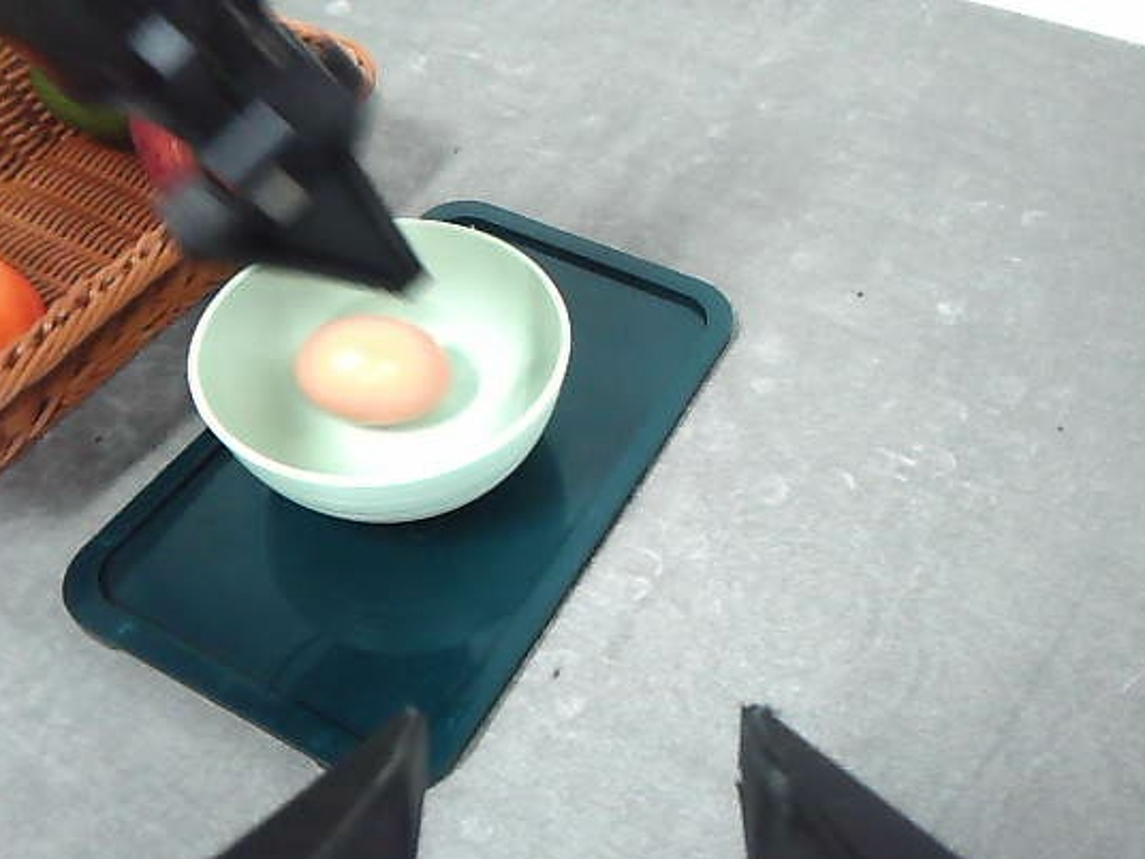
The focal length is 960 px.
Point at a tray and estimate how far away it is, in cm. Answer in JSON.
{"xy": [315, 625], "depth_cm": 34.6}
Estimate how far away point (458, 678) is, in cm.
33.4
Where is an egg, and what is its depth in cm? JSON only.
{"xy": [377, 372], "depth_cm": 37.4}
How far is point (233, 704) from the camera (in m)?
0.33
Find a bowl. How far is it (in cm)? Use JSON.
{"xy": [481, 300], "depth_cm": 38.4}
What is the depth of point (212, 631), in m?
0.34
